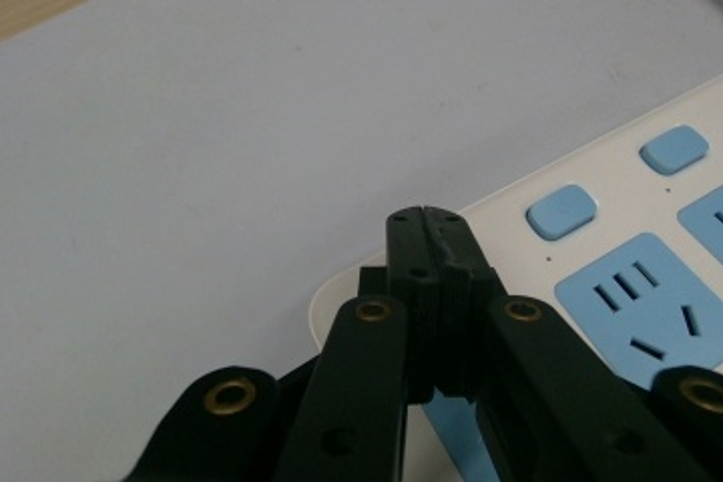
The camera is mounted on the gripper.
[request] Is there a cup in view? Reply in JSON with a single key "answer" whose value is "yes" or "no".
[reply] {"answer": "no"}
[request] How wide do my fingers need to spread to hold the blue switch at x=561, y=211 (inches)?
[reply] 0.5 inches.
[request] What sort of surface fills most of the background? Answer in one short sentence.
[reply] It is a plain, flat, pale grey surface.
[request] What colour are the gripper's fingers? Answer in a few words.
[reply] Black
